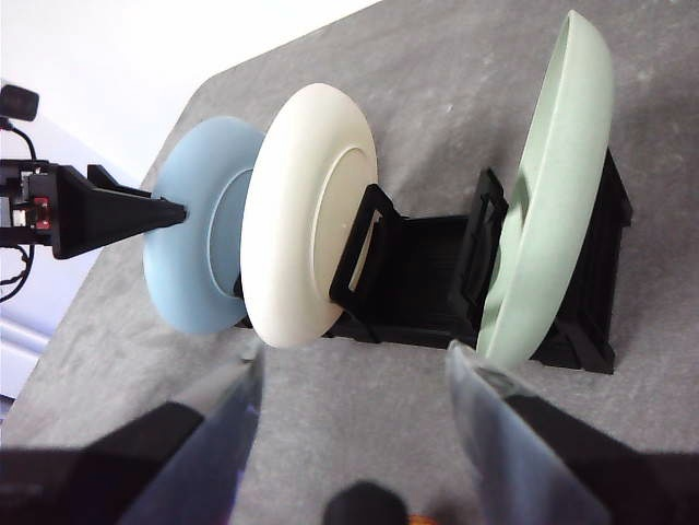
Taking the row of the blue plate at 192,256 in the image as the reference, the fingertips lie below it.
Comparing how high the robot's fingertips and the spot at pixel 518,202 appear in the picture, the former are lower.
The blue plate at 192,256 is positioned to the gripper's left.
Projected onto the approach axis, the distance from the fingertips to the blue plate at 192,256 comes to 10 in.
